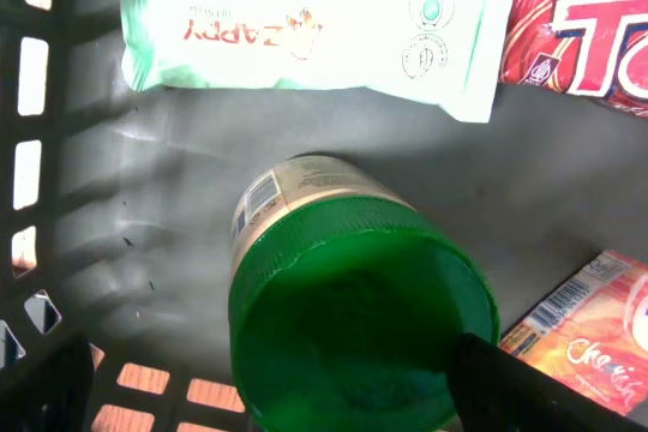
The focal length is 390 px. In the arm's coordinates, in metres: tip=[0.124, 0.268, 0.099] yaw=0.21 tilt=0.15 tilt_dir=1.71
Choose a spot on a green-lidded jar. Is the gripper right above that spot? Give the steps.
Green-lidded jar: at (358, 292)
Spot straight below the gripper: (263, 354)
Offset right in the picture ≈ 0.021 m
Offset up in the picture ≈ 0.020 m
Picture right, in the arm's axes = (cos(yaw), sin(yaw)) = (cos(0.21), sin(0.21)) = (0.978, 0.208)
Picture up, in the arm's axes = (-sin(yaw), cos(yaw)) = (-0.208, 0.978)
Move = offset right × picture right + offset up × picture up = 0.021 × (0.978, 0.208) + 0.020 × (-0.208, 0.978) = (0.016, 0.024) m
New position = tip + move = (0.124, 0.268) + (0.016, 0.024) = (0.140, 0.292) m
Distance to move = √(0.016² + 0.024²) = 0.029 m
Lined up (within 0.02 m)? 0.029 ≥ 0.02, so no
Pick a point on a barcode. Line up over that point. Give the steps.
Barcode: at (550, 312)
Spot straight below the gripper: (263, 354)
Offset right in the picture ≈ 0.127 m
Offset up in the picture ≈ -0.030 m (as if seen from straight overhead; perspective puts the point's pixel above the landing spot)
Picture right, in the arm's axes = (cos(yaw), sin(yaw)) = (cos(0.21), sin(0.21)) = (0.978, 0.208)
Picture up, in the arm's axes = (-sin(yaw), cos(yaw)) = (-0.208, 0.978)
Move = offset right × picture right + offset up × picture up = 0.127 × (0.978, 0.208) + (-0.030) × (-0.208, 0.978) = (0.130, -0.003) m
New position = tip + move = (0.124, 0.268) + (0.130, -0.003) = (0.254, 0.265) m
Distance to move = √(0.130² + (-0.003)²) = 0.130 m
Lined up to begin with (within 0.02 m)? 0.130 ≥ 0.02, so no
